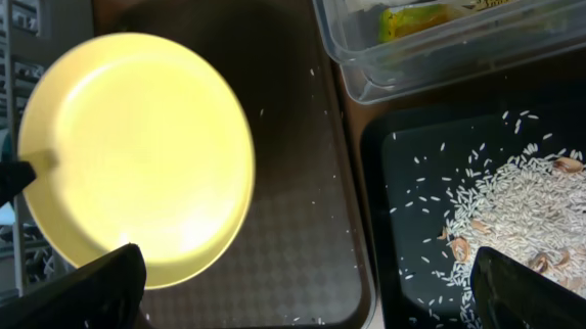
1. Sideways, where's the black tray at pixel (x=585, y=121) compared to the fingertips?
right 203 mm
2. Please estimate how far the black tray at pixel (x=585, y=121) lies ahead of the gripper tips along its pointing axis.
156 mm
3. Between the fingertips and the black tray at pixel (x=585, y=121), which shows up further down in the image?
the fingertips
